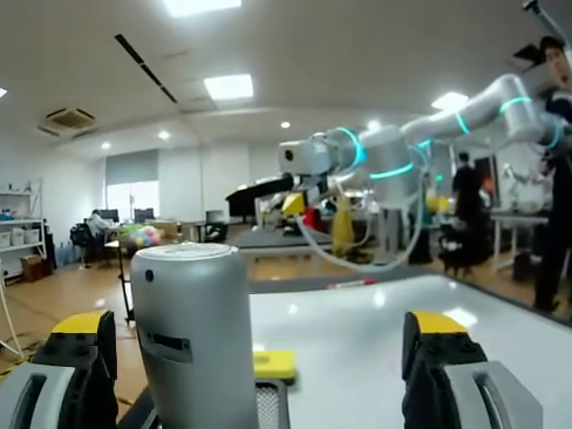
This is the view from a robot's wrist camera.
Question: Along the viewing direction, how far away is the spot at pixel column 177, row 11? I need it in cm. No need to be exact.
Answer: 133

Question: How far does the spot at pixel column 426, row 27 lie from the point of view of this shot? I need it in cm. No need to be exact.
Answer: 168

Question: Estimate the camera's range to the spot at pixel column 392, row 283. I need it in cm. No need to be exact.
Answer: 61

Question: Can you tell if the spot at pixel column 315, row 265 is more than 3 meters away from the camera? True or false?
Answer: false

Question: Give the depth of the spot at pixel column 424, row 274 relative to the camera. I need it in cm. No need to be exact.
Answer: 64

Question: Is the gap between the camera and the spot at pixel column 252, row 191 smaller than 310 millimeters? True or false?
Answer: false

